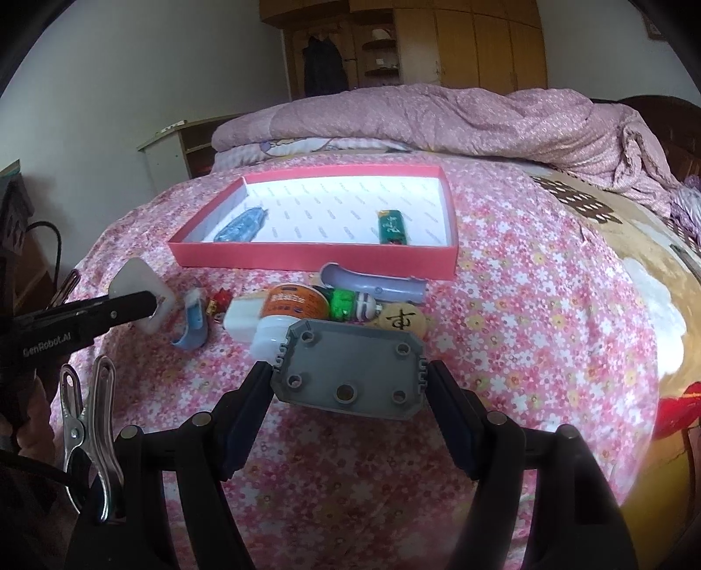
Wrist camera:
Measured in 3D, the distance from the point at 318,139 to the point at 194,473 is 90.6 centimeters.
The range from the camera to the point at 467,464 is 6.3 centimeters.
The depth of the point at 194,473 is 4.8 centimeters.
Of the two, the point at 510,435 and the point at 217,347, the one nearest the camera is the point at 510,435.
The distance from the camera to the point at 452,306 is 18.4 centimeters.
